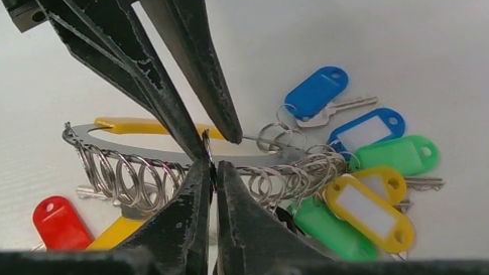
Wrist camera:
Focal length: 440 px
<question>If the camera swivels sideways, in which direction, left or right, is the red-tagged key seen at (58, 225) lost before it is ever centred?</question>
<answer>right</answer>
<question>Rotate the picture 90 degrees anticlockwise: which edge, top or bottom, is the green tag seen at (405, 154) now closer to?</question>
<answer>top</answer>
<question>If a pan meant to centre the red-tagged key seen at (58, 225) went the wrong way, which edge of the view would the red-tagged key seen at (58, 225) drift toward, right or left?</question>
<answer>left</answer>
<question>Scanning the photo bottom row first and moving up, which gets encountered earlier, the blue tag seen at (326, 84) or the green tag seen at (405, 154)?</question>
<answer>the green tag</answer>
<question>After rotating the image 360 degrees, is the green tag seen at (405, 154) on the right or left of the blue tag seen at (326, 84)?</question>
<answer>right</answer>
